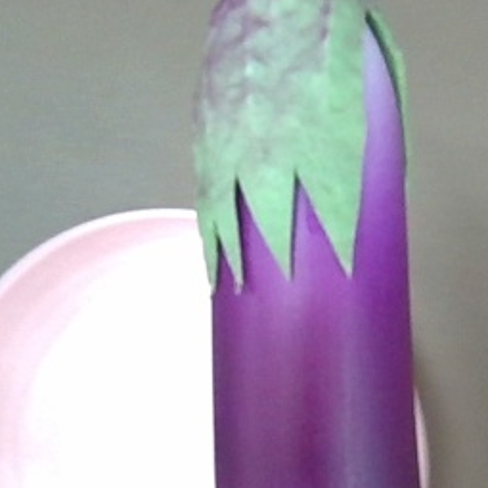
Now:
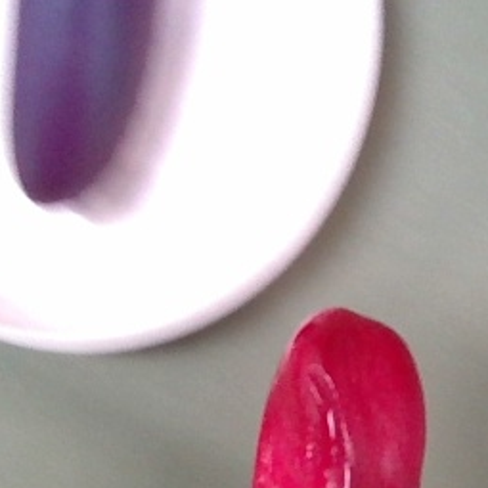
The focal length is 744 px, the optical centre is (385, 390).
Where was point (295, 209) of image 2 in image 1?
out of view
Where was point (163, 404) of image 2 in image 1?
out of view
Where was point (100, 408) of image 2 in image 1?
out of view
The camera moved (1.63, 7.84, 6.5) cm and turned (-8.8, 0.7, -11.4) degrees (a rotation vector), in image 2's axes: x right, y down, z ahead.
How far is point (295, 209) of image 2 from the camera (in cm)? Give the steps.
Same point in image 1: out of view, so can't triangulate
Depth ≈ 22.9 cm
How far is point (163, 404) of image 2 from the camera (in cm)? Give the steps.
Same point in image 1: out of view, so can't triangulate
Depth ≈ 26.9 cm
